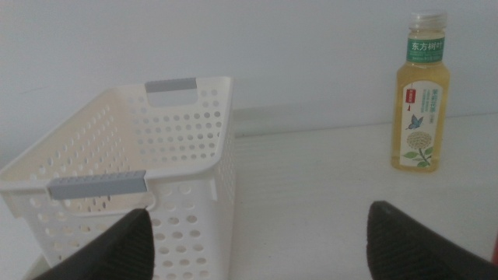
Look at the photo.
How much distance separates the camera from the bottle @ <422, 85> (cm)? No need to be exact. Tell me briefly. Roughly 42 centimetres.
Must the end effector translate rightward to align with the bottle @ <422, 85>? Yes.
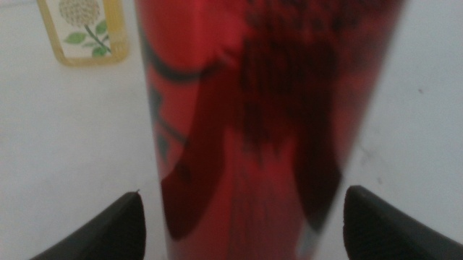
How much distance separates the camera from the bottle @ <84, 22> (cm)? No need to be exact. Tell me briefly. Roughly 25 centimetres.
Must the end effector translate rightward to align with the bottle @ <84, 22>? No.
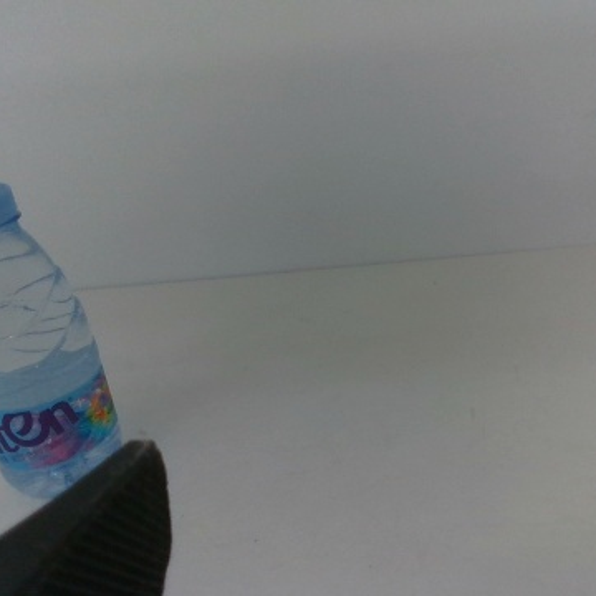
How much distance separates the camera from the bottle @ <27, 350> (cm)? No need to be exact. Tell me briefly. Roughly 37 centimetres.
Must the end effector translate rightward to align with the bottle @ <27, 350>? No.
